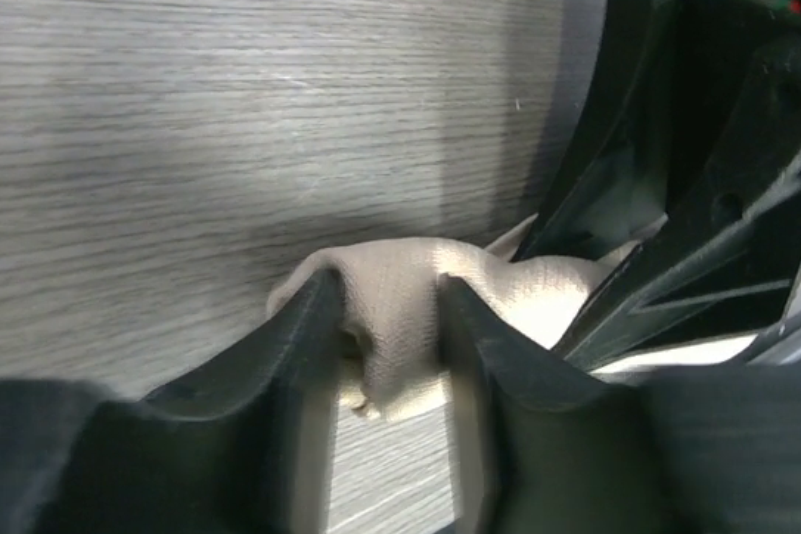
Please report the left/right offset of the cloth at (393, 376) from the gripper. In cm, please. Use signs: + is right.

+0.1

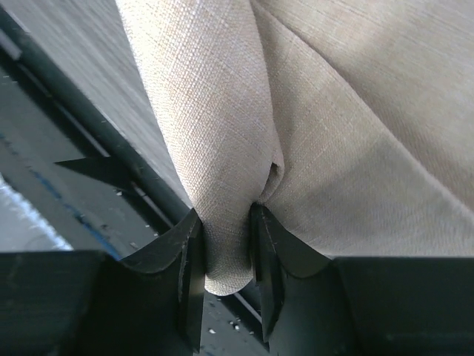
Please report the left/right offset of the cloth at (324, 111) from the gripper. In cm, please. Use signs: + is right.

+3.6

